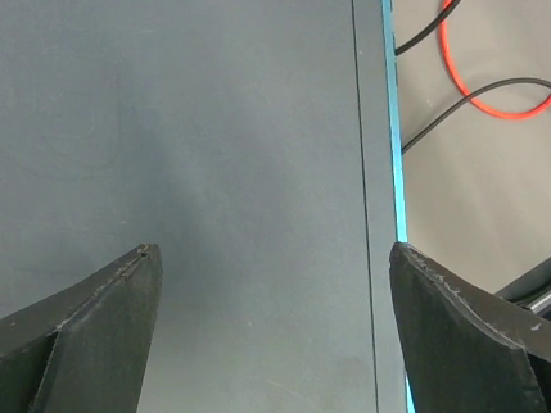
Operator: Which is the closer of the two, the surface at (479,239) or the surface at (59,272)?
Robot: the surface at (59,272)
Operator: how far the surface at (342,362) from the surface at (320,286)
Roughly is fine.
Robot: 3 cm
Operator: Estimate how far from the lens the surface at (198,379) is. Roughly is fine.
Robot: 19 cm
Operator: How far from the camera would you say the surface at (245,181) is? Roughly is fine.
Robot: 20 cm
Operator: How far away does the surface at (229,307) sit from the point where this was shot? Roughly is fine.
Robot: 20 cm
